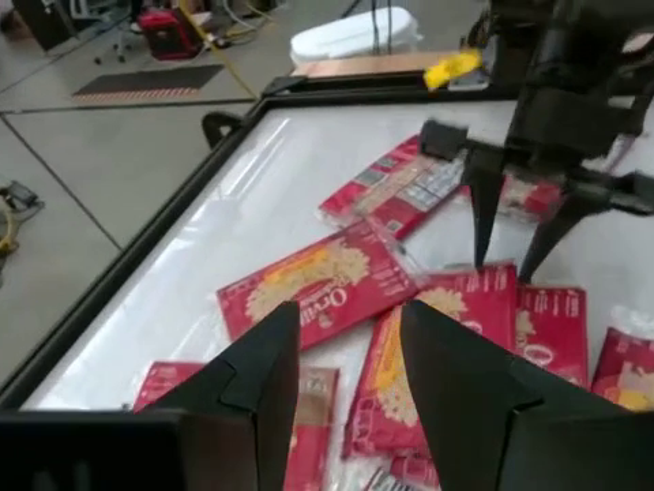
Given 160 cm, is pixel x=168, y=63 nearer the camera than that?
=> No.
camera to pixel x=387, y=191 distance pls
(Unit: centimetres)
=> 46.7 cm.
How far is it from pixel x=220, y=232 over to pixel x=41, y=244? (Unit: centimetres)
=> 210.9 cm.
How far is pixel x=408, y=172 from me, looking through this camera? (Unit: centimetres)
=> 48.3 cm.
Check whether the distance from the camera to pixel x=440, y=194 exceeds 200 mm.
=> Yes.
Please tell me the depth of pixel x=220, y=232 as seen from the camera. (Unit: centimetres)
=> 50.4 cm.
